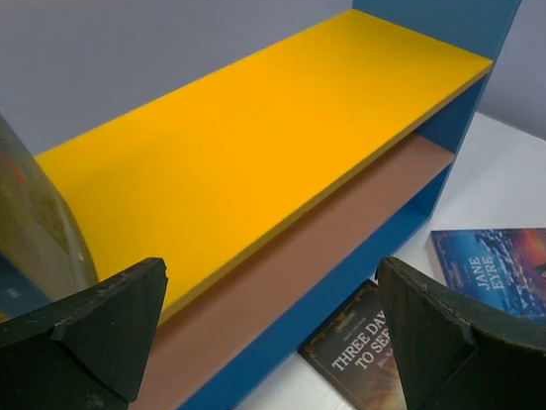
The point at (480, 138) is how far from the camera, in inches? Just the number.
29.4
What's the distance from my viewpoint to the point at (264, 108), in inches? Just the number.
14.4
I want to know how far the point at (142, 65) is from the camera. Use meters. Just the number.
0.530
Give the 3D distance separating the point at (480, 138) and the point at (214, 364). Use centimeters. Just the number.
67.1
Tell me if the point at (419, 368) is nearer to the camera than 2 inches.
no
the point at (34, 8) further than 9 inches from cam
yes
